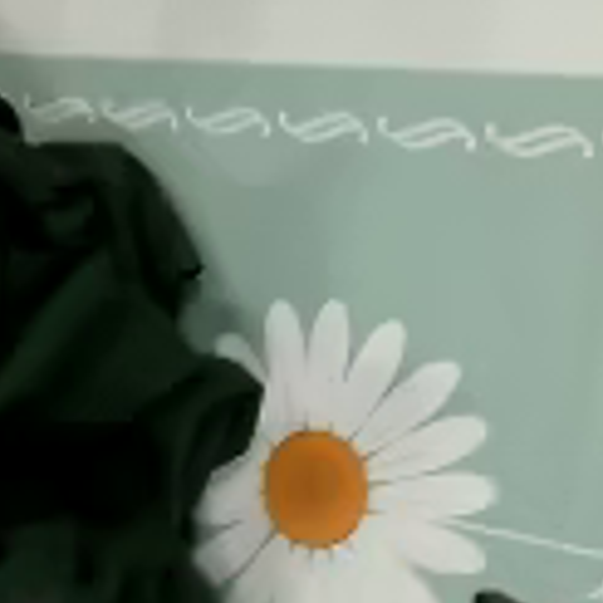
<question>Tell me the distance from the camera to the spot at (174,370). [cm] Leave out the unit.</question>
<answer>35.9</answer>
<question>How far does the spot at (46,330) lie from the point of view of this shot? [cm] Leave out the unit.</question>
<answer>34.8</answer>
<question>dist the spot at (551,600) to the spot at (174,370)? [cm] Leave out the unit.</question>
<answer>13.7</answer>
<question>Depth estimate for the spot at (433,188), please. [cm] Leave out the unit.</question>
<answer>35.5</answer>
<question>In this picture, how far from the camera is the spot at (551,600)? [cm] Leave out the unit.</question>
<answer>33.5</answer>
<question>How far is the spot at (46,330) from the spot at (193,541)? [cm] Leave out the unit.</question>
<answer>9.3</answer>
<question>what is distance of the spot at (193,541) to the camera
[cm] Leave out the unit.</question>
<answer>38.5</answer>
